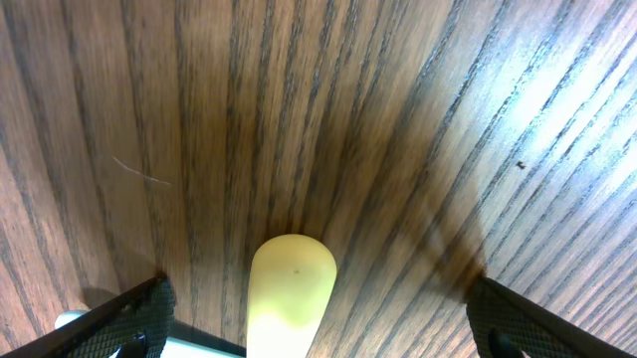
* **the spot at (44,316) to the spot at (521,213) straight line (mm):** 144
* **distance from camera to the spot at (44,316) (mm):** 101
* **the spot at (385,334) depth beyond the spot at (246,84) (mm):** 41
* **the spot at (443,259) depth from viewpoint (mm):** 90
